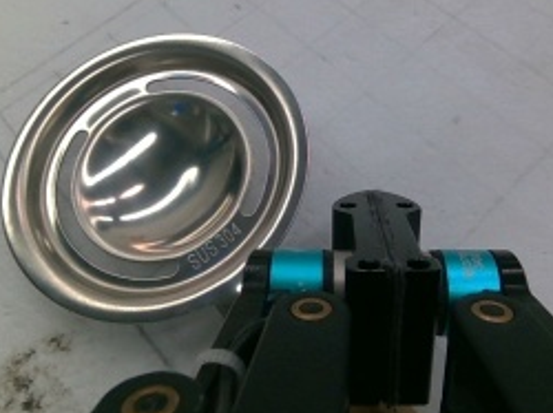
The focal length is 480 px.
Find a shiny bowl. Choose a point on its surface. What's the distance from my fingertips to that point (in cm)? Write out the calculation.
Where the fingertips would meet: pixel (366, 241), depth: about 11.4 cm
Shiny bowl: pixel (153, 179), depth: about 12.1 cm
Forward = object depth - fingertip depth = 12.1 - 11.4 = 0.7 cm
Right of the fingertips: about -5.3 cm
Down from the fingertips: about -1.5 cm
Straight-line distance = sqrt(forward^2 + right^2 + down^2) = sqrt(0.7^2 + (-5.3)^2 + (-1.5)^2) = 5.6 cm
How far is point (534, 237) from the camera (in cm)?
11.6
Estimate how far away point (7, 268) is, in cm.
11.7
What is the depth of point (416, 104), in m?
0.133
